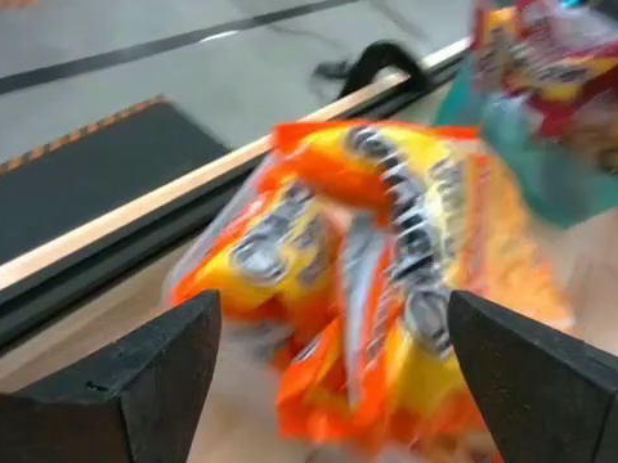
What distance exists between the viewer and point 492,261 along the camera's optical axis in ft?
0.542

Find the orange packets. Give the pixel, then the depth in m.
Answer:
(379, 269), 0.139 m

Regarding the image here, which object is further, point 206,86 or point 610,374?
point 206,86

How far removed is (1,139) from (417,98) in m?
1.235

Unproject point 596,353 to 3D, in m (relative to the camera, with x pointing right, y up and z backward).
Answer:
(0.049, -0.021, -0.072)

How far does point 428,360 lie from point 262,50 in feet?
6.515

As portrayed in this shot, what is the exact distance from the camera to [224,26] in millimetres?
1904

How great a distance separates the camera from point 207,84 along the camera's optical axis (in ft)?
5.331

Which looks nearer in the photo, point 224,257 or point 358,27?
point 224,257

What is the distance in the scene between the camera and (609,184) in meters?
0.359

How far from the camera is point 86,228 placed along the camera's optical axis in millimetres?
219

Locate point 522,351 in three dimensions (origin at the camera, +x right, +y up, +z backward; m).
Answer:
(0.040, -0.022, -0.078)

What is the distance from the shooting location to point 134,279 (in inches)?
8.84

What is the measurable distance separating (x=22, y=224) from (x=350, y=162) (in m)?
1.153

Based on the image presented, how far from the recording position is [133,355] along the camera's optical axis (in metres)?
0.069

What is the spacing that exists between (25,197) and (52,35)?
2.469 ft

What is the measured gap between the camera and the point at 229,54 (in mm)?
1788

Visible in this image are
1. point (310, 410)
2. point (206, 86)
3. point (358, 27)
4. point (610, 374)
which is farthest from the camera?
point (358, 27)
